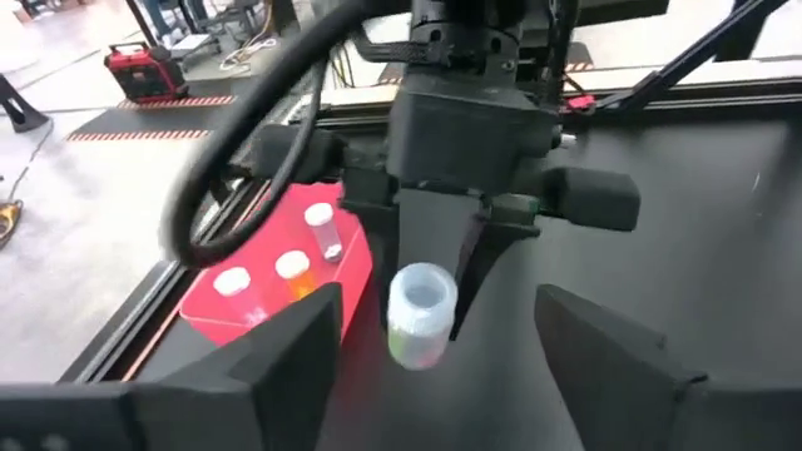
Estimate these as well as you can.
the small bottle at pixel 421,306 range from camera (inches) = 8
